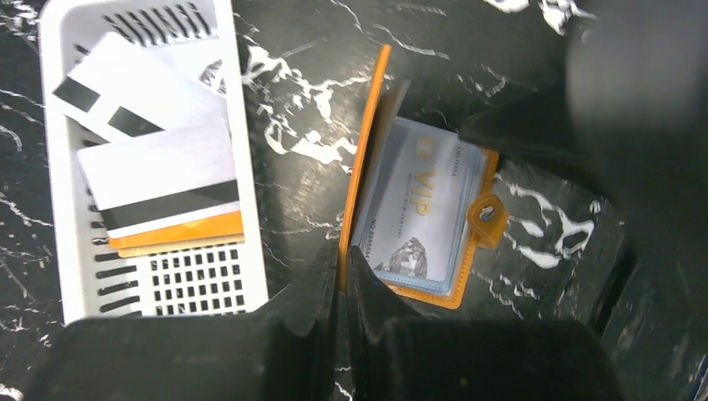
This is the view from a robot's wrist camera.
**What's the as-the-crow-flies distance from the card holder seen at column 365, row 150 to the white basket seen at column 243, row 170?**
~0.076 m

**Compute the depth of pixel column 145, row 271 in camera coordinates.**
~0.228 m

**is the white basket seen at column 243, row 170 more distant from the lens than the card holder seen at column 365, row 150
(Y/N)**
Y

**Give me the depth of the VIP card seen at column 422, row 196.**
~0.218 m

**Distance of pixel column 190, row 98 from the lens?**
~0.207 m

